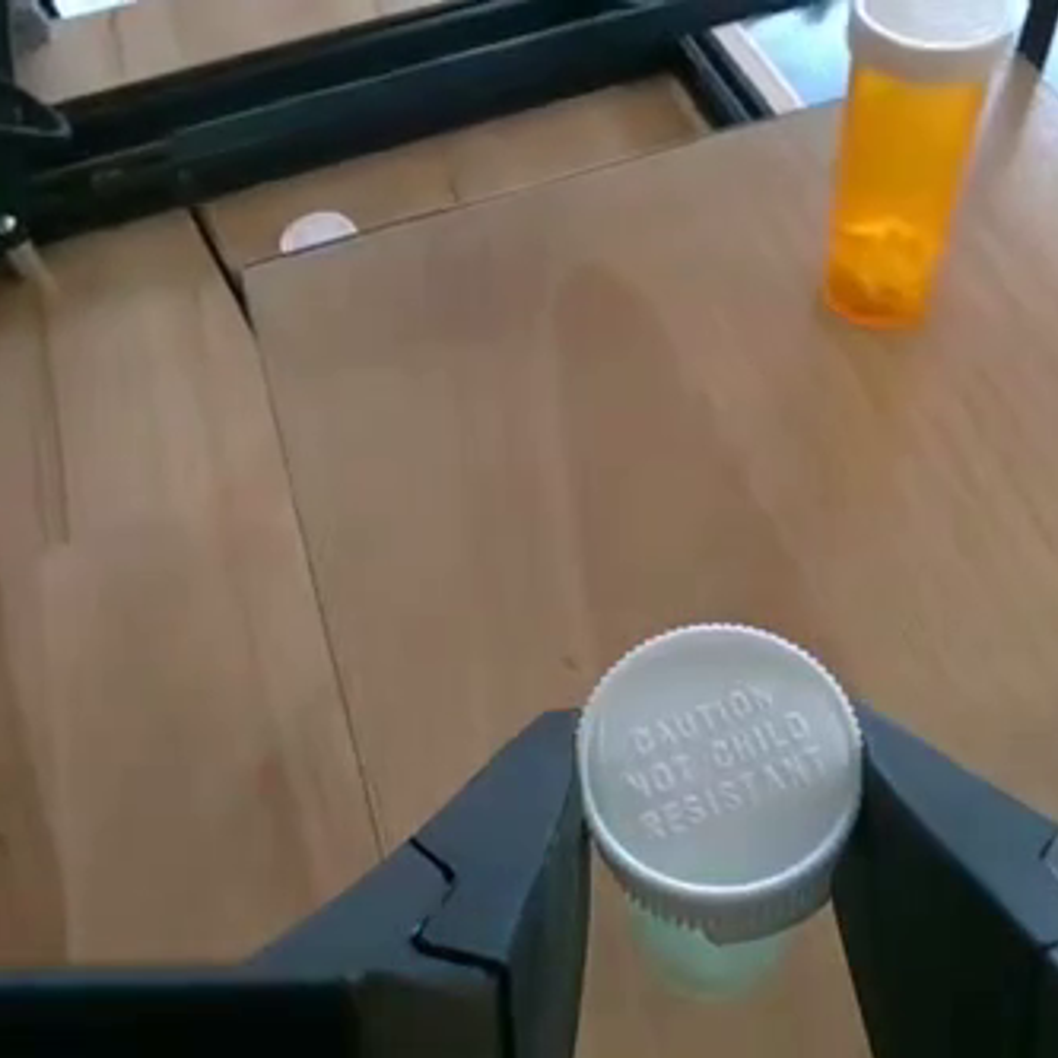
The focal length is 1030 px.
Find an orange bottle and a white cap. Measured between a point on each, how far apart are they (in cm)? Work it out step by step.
Orange bottle: at (894, 115), depth ~ 17.1 cm
White cap: at (716, 719), depth ~ 9.4 cm
Gap in the image plane ~ 9.7 cm
Depth gap = 17.1 - 9.4 = 7.7 cm
Distance = sqrt(gap in the image plane**2 + depth gap**2) = sqrt(9.7**2 + 7.7**2) = 12.4 cm
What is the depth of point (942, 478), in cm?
18.8
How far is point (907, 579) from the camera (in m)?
0.177
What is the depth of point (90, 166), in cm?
46.0
